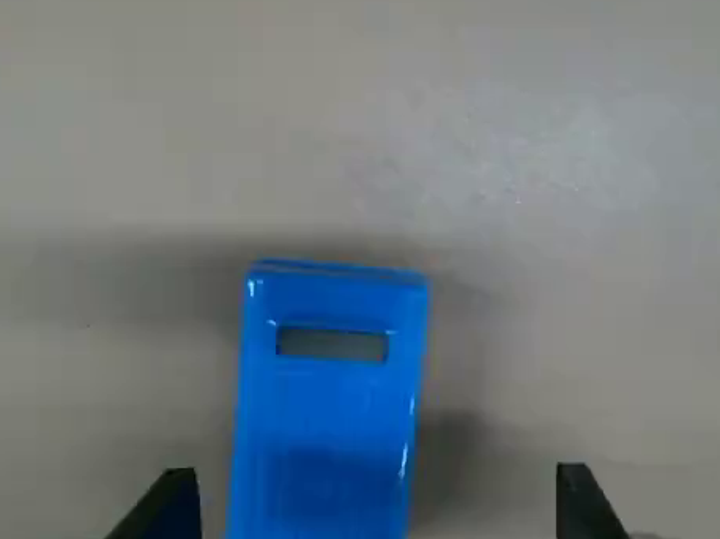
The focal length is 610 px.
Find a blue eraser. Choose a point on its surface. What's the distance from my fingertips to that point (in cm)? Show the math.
Where the fingertips would meet: at (383, 470), depth ≈ 15.6 cm
Blue eraser: at (336, 333), depth ≈ 16.9 cm
Forward = object depth - fingertip depth = 16.9 - 15.6 = 1.3 cm
Right of the fingertips ≈ -1.4 cm
Down from the fingertips ≈ -3.3 cm
Total distance = √(forward² + right² + down²) = √(1.3² + (-1.4)² + (-3.3)²) = 3.8 cm
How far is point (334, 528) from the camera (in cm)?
17.2
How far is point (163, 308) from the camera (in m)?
0.199
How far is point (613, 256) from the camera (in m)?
0.198
